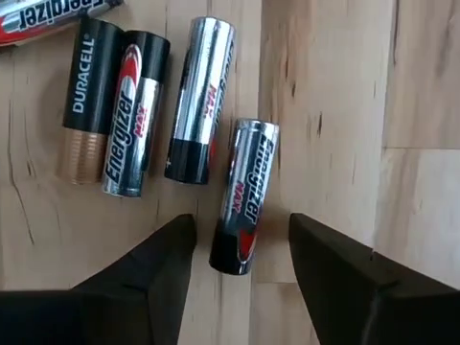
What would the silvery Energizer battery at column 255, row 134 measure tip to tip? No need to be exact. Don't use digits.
five centimetres
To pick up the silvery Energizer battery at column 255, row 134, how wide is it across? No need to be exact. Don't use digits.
one centimetre
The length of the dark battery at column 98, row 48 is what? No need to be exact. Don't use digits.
five centimetres
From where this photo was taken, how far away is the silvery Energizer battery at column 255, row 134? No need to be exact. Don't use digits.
nine centimetres
